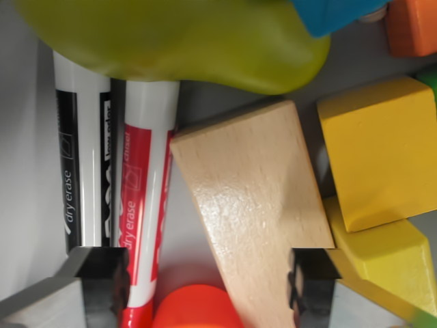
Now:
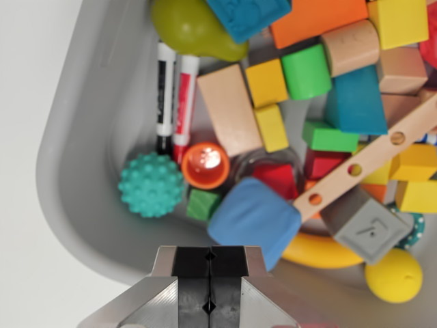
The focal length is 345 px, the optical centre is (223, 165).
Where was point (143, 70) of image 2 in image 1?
[24, 115]
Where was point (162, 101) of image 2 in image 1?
[74, 200]
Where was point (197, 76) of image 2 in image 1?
[172, 133]
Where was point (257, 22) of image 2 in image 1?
out of view
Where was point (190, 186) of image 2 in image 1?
out of view
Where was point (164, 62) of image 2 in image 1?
[74, 97]
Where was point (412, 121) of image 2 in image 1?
out of view
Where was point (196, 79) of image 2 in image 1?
[170, 142]
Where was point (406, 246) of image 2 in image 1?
out of view
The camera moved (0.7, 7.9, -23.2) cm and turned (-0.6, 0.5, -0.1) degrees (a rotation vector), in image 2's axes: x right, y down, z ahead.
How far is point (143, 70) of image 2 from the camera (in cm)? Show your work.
Same point in image 1: (24, 115)
Lens distortion: small
With the camera's turn undone = (24, 115) rotated by (0.6, -0.5, 0.1) degrees = (20, 111)
Shift in x = 20 − 143 = -123 px
Pixels from centre = 20 − 223 = -203 px
Depth = (focal length × move right − pixels from centre × move ahead) ÷ shift = (345 × 0.7 − (-203) × (-23.2)) ÷ (-123) = (241.5 − 4709.6) ÷ (-123) = -4468.1 ÷ (-123) = 36.3 cm
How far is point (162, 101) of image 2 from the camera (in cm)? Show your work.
Same point in image 1: (74, 200)
Lens distortion: small
With the camera's turn undone = (74, 200) rotated by (0.6, -0.5, 0.1) degrees = (71, 196)
Shift in y = 196 − 101 = 95 px
Pixels from centre = 196 − 165 = 31 px
Depth = (focal length × move down − pixels from centre × move ahead) ÷ shift = (345 × 7.9 − 31 × (-23.2)) ÷ 95 = (2725.5 − (-719.2)) ÷ 95 = 3444.7 ÷ 95 = 36.3 cm
